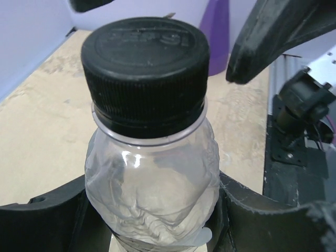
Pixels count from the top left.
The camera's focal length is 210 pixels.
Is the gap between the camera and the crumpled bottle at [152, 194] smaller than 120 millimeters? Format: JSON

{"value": true}

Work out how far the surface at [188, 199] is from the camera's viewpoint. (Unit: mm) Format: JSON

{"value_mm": 73}

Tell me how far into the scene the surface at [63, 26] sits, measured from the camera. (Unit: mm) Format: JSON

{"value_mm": 751}

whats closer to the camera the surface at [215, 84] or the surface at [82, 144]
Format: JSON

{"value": "surface at [82, 144]"}

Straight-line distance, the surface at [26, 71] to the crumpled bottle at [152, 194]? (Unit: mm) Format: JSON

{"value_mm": 748}

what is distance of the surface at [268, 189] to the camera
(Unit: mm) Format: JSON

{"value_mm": 401}

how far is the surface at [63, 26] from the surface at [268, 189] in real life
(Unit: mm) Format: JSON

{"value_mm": 849}

